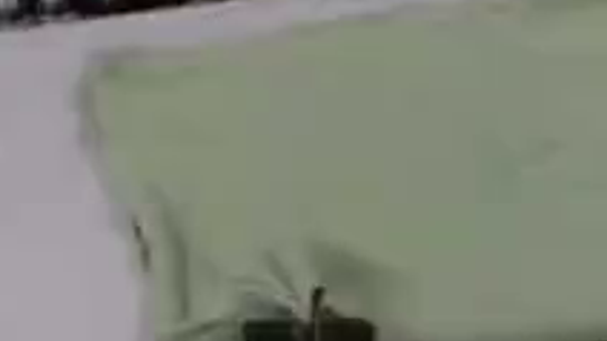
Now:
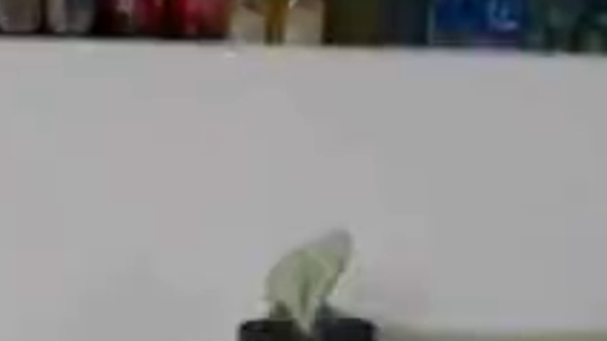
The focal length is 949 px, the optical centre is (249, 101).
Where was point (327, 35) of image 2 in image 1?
hidden
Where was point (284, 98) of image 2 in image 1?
[185, 32]
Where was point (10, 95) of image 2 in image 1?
[20, 57]
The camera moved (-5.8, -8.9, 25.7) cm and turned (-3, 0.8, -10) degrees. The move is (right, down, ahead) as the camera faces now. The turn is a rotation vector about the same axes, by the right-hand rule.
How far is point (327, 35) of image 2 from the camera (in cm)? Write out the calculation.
Same point in image 1: hidden, so can't triangulate
Estimated depth ≈ 127.1 cm
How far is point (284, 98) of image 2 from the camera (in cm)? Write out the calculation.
Same point in image 1: (185, 32)
Lens distortion: small
Corrected for the turn = (185, 32) rotated by (3, -0.8, 10) degrees = (189, -29)
Disparity in y = -29 - 98 = -127 px
Pixels from centre = -29 - 101 = -130 px
Depth = (focal length · move down - pixels from centre · move ahead) / disparity = (949 · (-8.9) - (-130) · 25.7) / (-127) = (-8446.1 - (-3341)) / (-127) = -5105.1 / (-127) = 40.2 cm
